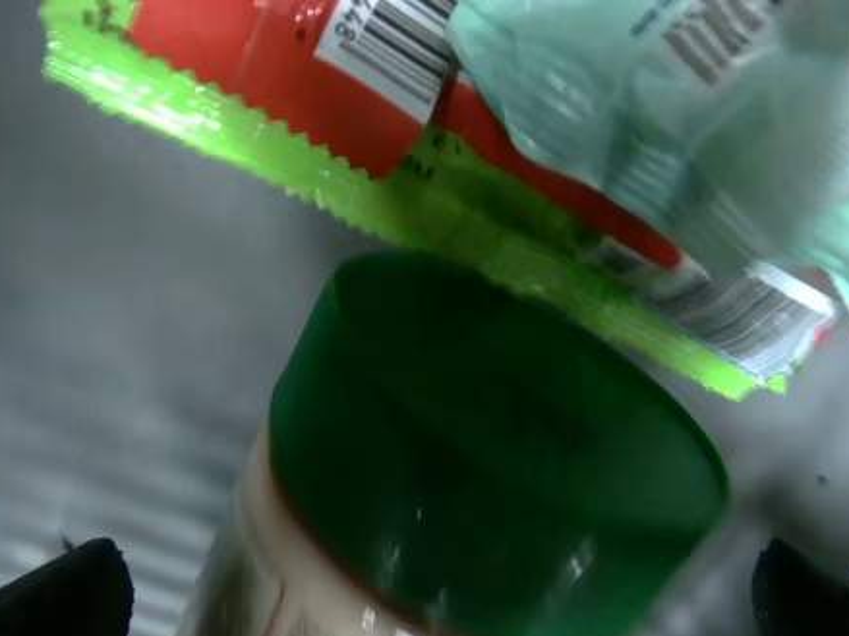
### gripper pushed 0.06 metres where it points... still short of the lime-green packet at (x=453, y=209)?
Nope

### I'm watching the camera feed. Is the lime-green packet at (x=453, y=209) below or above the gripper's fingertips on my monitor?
Above

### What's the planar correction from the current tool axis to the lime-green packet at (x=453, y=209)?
0.003 metres to the right, then 0.047 metres up

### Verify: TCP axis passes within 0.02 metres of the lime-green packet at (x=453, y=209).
Nope

